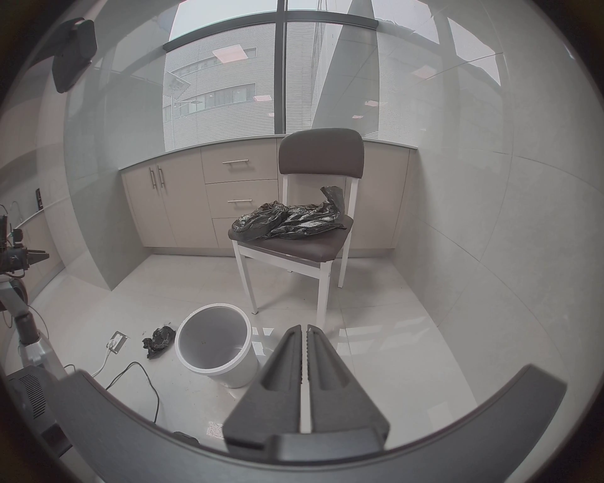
1. What's the depth of the surface at (x=190, y=303) in this frame in cm?
75.8 cm
2. Length of the straight line joining the surface at (x=409, y=113) and the surface at (x=207, y=116) in cm?
153.7 cm
3. the depth at the surface at (x=304, y=187) in cm?
87.6 cm
4. How far is the surface at (x=409, y=113) from where the picture was taken in cm?
71.2 cm
5. farther from camera: the surface at (x=367, y=103) or the surface at (x=295, y=165)?
the surface at (x=367, y=103)
6. Is the surface at (x=204, y=211) in excess of 200 cm from the lens?
no
7. What's the length of the vector from the surface at (x=295, y=165) to the surface at (x=304, y=187) in cm?
19.1 cm
